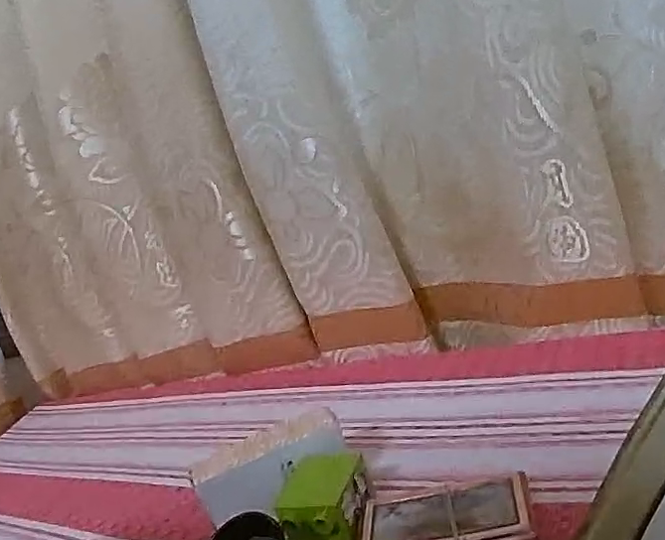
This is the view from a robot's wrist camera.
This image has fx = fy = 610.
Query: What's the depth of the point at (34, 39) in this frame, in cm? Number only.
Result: 47.5
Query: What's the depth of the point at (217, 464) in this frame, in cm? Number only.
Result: 28.3
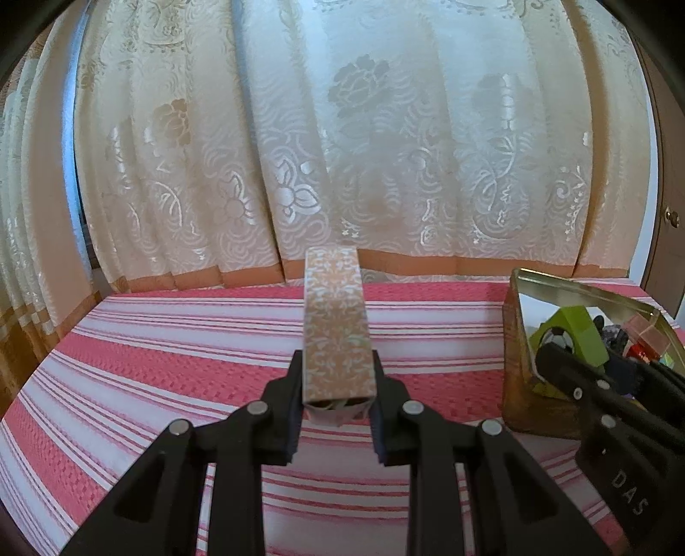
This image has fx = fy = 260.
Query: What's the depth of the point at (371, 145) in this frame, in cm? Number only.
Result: 28.2
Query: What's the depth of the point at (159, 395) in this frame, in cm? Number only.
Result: 19.3
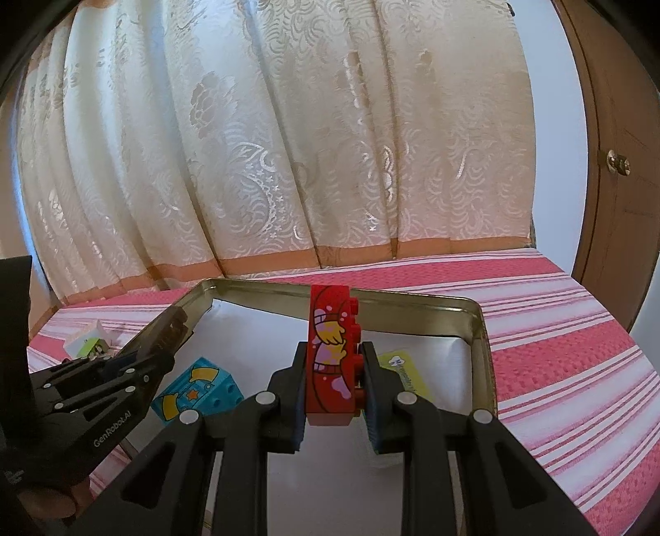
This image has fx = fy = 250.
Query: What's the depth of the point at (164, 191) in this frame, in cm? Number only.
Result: 29.0
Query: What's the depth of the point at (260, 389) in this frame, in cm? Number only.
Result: 19.0
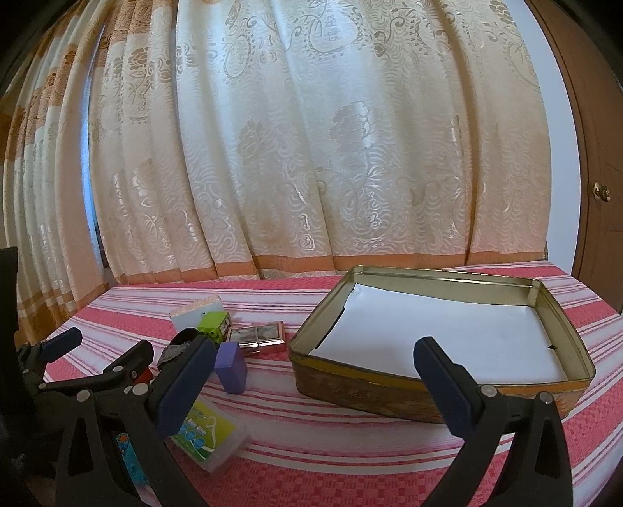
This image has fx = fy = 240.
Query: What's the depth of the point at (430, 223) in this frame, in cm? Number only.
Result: 40.5
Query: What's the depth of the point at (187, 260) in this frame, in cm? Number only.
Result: 47.0
